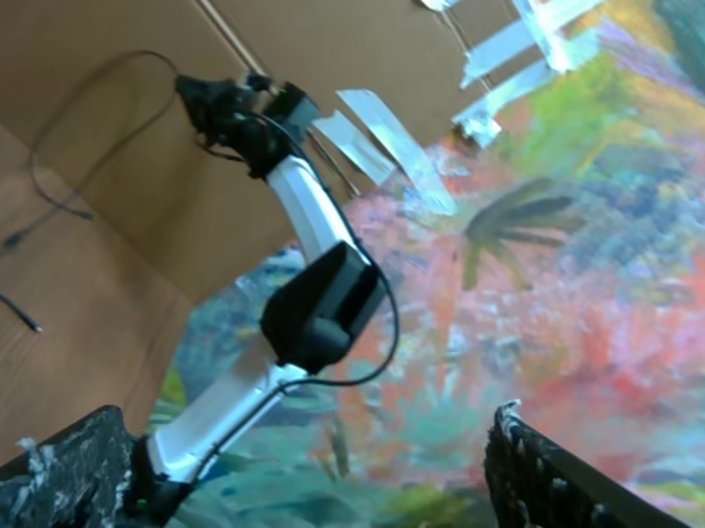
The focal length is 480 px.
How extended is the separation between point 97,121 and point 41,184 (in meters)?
0.156

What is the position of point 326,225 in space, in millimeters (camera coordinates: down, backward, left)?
(-43, -533, 30)

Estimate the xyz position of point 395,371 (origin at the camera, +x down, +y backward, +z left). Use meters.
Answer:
(0.265, -1.183, -0.103)

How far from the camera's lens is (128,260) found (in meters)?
0.931

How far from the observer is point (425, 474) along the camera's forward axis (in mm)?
1371

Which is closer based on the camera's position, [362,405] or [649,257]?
[649,257]

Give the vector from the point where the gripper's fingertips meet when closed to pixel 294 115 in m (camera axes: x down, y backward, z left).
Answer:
(-0.244, -0.576, 0.074)

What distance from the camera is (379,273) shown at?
52.9 cm

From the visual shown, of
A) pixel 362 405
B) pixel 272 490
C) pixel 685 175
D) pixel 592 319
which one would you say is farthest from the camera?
pixel 272 490

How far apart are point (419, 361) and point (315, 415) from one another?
0.314 metres

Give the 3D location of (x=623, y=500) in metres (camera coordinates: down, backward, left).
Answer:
(0.031, -0.064, -0.035)

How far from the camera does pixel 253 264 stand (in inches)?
39.81

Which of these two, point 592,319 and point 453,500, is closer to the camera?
point 592,319

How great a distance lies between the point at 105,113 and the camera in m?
0.841

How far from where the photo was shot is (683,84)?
0.893 m

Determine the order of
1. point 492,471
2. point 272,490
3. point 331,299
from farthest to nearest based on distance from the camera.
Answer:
point 272,490 → point 331,299 → point 492,471

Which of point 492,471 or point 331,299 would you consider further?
point 331,299

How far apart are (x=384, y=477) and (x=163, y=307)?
826 millimetres

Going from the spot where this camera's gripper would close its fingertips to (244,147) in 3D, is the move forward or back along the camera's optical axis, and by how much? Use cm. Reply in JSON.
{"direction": "forward", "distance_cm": 56.9}

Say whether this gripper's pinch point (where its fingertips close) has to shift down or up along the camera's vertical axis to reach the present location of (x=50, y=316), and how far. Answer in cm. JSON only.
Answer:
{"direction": "down", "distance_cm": 4.7}

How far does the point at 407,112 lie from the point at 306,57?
0.205 metres

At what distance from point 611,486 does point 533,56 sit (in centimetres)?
91.5

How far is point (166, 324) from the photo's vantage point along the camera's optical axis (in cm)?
92.5

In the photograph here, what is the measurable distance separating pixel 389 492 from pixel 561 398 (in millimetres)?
557

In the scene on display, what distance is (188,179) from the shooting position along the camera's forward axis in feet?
2.991

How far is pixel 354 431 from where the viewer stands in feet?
4.204

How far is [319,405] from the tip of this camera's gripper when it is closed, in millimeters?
1184
